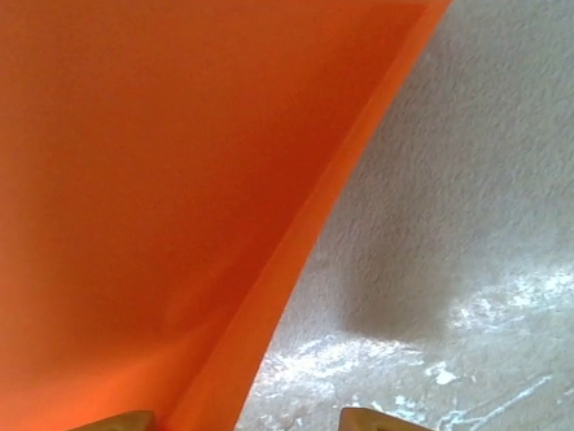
Along the viewing direction, how far away is pixel (242, 368)?
(1) 10 centimeters (2) 5 centimeters (3) 20 centimeters (4) 3 centimeters
1

Say the depth of the plane seen at (121, 189).
(1) 45 centimeters (2) 10 centimeters (3) 5 centimeters (4) 21 centimeters
2

Say the depth of pixel (528, 23).
(1) 13 centimeters (2) 6 centimeters (3) 20 centimeters (4) 9 centimeters
4

Measure the straight-line distance from the plane seen at (121, 189) to pixel (68, 391).
(1) 6 centimeters (2) 4 centimeters
1

Is pixel (68, 391) at less than 20 centimeters from the camera?
(1) No (2) Yes
2

